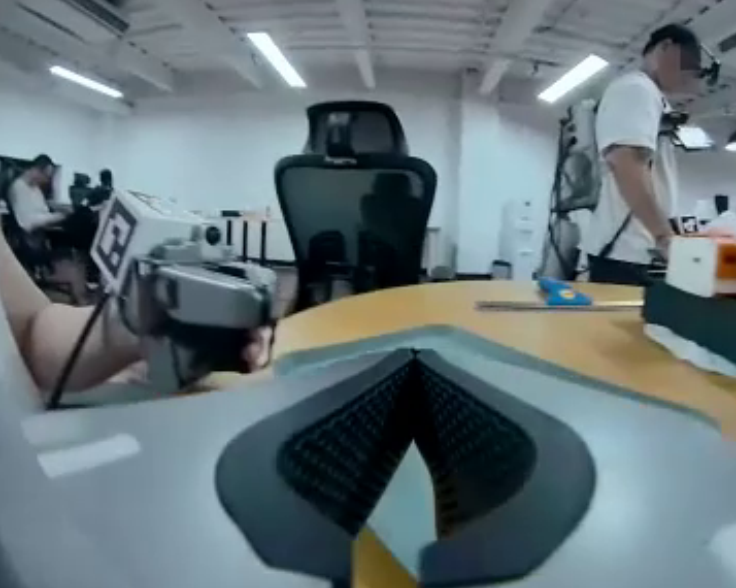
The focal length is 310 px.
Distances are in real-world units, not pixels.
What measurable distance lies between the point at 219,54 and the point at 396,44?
2221 millimetres

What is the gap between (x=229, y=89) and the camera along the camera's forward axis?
386.7 centimetres

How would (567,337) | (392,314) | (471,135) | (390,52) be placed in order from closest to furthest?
(567,337)
(392,314)
(390,52)
(471,135)

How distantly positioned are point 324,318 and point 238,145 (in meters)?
4.485

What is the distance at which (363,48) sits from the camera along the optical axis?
2792mm

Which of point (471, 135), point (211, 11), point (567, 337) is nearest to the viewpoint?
point (567, 337)

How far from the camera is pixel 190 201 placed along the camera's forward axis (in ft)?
13.714

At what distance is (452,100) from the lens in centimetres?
376.3

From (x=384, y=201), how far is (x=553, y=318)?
0.580 m

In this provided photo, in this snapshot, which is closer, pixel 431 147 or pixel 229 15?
pixel 229 15

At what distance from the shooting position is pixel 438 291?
0.666m

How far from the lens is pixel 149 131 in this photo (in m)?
4.018

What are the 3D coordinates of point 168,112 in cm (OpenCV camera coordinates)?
(-323.0, -254.1, 395.3)

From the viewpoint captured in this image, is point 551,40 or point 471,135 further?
point 471,135

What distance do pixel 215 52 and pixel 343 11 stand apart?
1.799 metres

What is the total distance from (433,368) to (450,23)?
3770mm

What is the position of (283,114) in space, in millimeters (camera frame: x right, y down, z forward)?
(-1294, -2461, 3925)

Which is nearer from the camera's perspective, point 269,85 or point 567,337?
point 567,337

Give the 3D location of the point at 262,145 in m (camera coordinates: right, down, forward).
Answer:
(-1.554, -2.003, 4.021)

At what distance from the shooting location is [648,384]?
25.8 cm

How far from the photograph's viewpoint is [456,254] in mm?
4162

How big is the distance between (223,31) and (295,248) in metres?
3.400

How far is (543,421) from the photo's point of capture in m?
0.068
